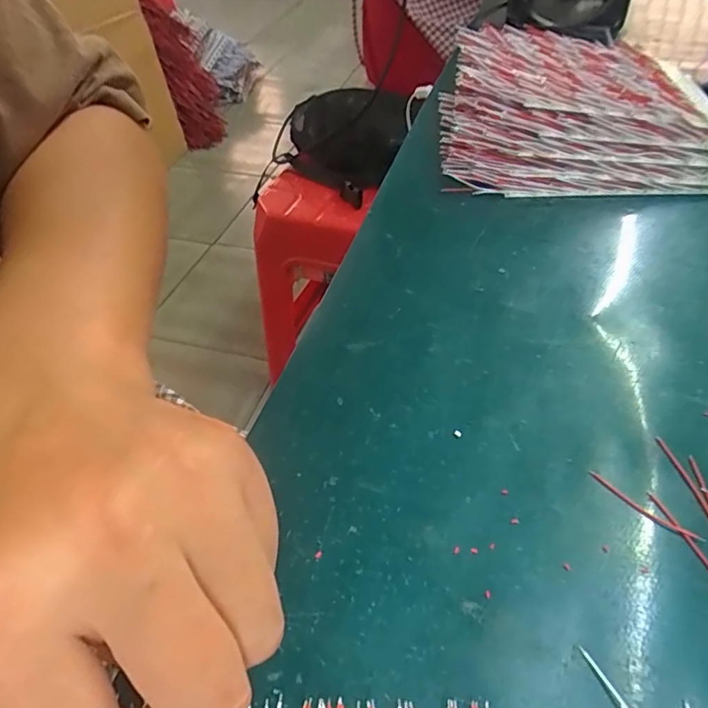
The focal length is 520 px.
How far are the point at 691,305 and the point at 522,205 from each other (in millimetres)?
125

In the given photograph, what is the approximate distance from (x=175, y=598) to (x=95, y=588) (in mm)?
17

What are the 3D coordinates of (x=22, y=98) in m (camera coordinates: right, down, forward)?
(-0.137, -0.106, 0.223)

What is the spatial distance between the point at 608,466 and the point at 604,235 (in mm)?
165

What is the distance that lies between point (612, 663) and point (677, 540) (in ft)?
0.17

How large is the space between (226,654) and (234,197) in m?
1.91

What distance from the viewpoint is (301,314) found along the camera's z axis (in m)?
0.91

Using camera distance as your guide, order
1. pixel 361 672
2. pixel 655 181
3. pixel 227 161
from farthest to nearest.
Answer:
pixel 227 161 > pixel 655 181 > pixel 361 672

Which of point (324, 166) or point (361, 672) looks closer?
point (361, 672)

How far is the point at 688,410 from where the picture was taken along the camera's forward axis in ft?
0.74

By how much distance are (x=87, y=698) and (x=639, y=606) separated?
168 mm

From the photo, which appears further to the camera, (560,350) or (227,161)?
(227,161)

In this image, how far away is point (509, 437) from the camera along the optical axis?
8.76 inches

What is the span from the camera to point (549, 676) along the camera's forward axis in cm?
16.0

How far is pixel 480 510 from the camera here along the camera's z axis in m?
0.20

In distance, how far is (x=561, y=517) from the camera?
19.6cm

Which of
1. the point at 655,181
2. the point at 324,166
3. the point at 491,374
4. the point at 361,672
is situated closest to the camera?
the point at 361,672

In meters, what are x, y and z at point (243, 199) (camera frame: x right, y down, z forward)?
(-0.384, -0.533, 1.834)

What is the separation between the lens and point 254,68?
233.6cm

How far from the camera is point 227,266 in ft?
5.29

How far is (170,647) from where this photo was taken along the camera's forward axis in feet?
0.36

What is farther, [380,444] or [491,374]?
[491,374]

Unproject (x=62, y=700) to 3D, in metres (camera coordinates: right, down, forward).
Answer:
(-0.060, 0.071, 0.105)
